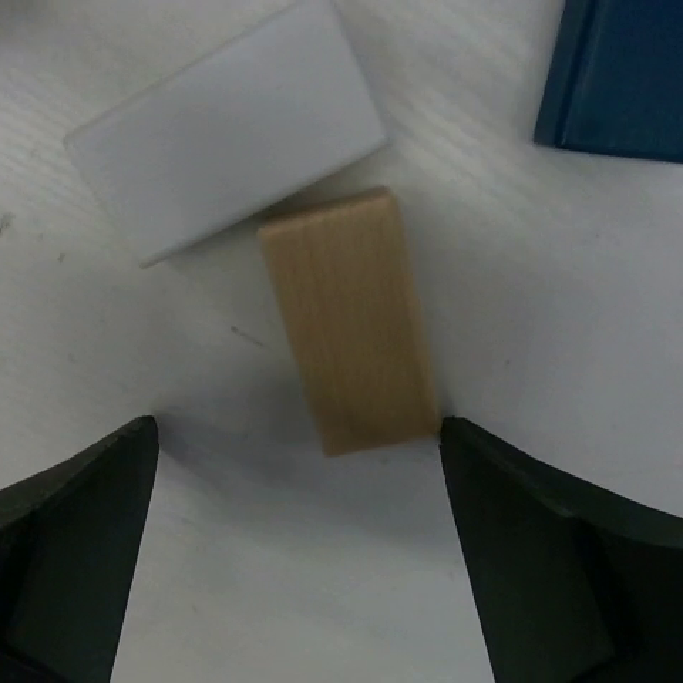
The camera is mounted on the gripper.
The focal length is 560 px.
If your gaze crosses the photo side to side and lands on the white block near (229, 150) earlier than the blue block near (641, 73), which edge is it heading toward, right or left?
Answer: right
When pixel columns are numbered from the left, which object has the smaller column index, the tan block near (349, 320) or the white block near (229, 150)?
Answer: the white block
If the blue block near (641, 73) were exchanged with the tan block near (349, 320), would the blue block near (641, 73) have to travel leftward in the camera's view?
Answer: yes
